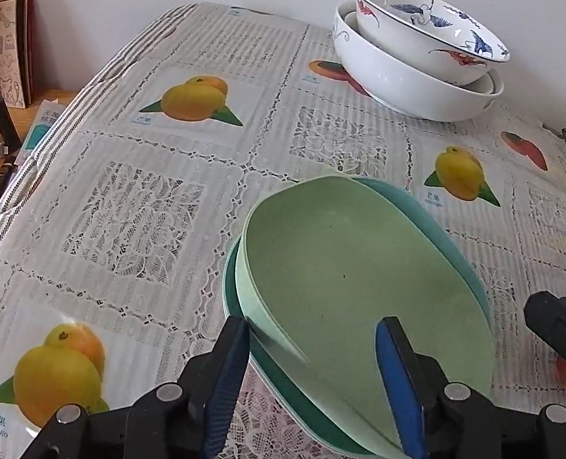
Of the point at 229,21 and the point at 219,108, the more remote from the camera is the point at 229,21.
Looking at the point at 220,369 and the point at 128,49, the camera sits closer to the point at 220,369.
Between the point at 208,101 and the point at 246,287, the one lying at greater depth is the point at 208,101.
